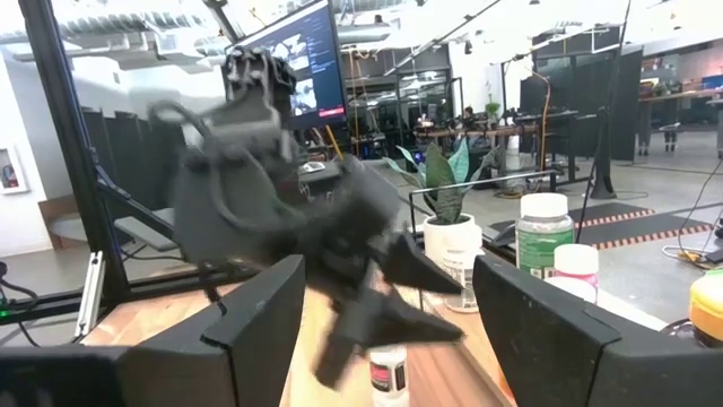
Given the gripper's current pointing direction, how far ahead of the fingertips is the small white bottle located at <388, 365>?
15.3 centimeters
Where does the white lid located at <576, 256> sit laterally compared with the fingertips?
right 19.9 centimeters
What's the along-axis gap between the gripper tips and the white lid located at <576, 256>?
21.4 centimeters
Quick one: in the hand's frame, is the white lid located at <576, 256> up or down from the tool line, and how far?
down 11.3 centimeters
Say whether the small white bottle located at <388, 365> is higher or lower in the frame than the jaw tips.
lower
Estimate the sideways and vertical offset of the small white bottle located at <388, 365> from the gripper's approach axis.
right 1.4 centimeters, then down 18.8 centimeters
